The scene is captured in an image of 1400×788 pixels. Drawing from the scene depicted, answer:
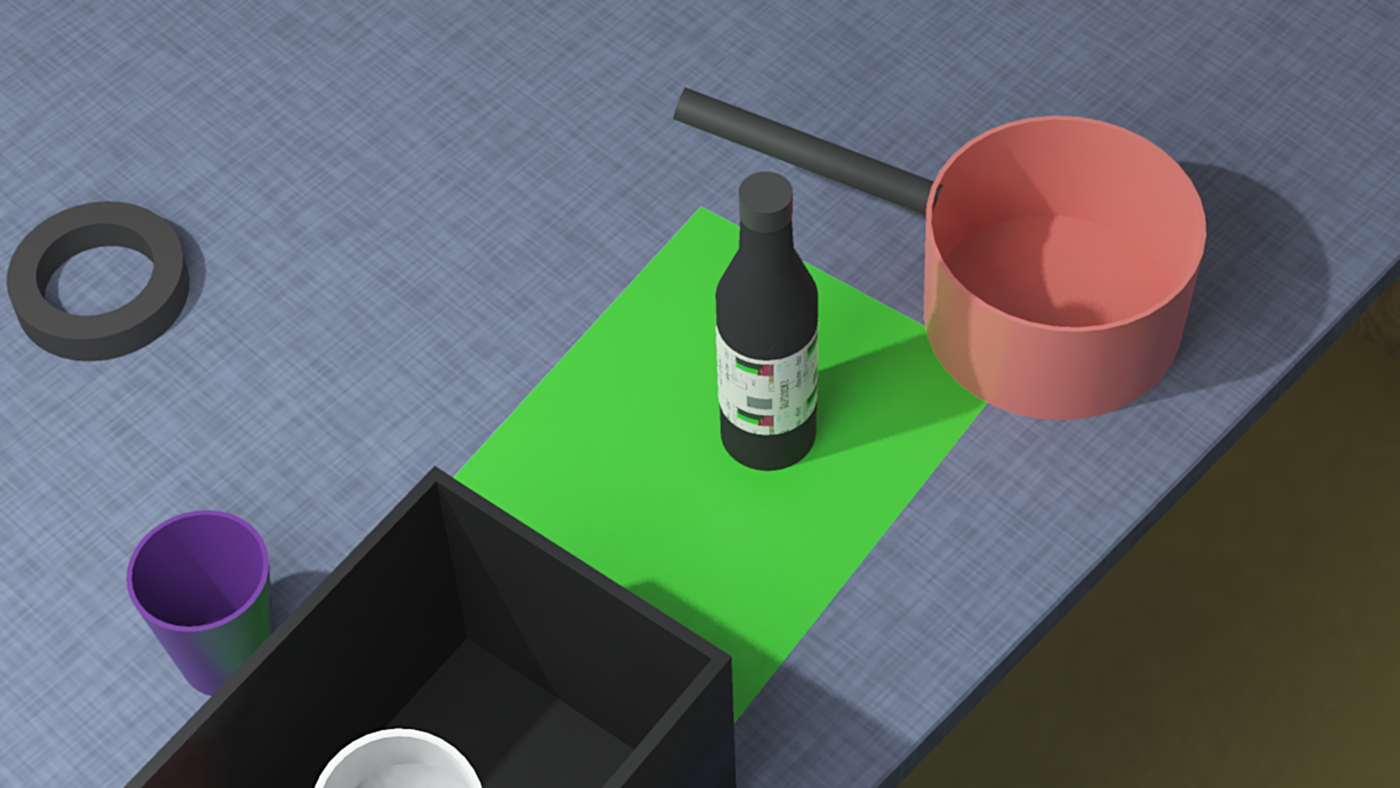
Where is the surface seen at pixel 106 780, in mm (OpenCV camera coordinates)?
(-340, 221, 1478)

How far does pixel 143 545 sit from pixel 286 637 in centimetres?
16.4

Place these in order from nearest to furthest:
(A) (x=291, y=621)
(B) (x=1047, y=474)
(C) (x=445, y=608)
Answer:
(A) (x=291, y=621)
(C) (x=445, y=608)
(B) (x=1047, y=474)

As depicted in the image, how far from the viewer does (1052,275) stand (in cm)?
166.6

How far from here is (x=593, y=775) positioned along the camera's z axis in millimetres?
1467

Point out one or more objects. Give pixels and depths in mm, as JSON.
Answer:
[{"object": "pot", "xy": [1030, 252], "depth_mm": 1678}, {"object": "cup", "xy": [201, 590], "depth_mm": 1513}]

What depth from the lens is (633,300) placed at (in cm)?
166.9

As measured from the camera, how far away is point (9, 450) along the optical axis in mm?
1614

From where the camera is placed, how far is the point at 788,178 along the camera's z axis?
5.663 ft

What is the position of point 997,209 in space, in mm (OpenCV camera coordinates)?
(194, -120, 1681)

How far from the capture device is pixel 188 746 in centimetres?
130.4

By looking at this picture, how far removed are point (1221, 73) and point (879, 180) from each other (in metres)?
0.315

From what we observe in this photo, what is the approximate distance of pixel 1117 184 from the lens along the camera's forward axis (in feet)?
5.423

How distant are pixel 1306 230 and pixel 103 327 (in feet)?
2.559

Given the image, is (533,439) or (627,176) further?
(627,176)

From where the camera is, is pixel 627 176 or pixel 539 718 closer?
pixel 539 718

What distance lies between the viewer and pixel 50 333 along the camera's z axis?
1.637 metres

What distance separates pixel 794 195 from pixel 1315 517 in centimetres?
79.1
